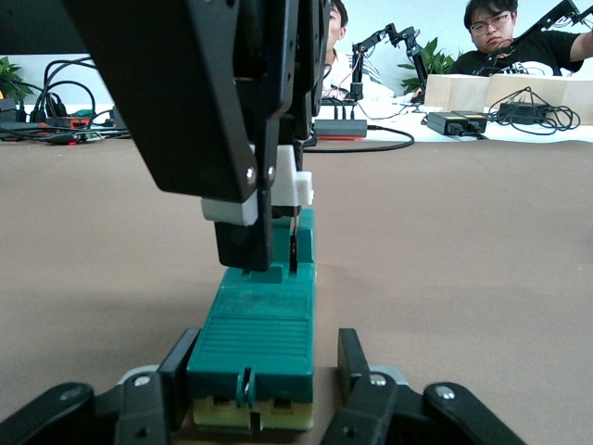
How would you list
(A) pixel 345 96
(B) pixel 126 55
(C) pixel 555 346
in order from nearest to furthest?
(B) pixel 126 55, (C) pixel 555 346, (A) pixel 345 96

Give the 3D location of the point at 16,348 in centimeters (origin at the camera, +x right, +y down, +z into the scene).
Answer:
(-13.7, 5.9, 17.2)

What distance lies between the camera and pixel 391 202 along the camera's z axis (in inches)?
13.50

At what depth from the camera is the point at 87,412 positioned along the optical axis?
0.338 feet

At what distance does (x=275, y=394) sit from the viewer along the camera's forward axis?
124 millimetres

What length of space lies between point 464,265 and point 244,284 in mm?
152

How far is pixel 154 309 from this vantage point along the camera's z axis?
0.199m

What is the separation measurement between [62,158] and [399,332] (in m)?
0.547

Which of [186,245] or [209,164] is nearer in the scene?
[209,164]

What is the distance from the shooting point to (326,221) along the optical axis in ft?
1.003

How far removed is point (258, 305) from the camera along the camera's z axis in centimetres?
15.3

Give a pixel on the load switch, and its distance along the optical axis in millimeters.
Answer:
(255, 334), 138 millimeters

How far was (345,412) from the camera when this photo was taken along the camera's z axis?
91 mm

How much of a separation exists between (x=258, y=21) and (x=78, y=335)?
6.68 inches

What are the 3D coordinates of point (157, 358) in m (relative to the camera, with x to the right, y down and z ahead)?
(-0.066, 0.061, 0.166)

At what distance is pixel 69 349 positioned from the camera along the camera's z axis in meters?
0.171

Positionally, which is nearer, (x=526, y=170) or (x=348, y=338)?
(x=348, y=338)
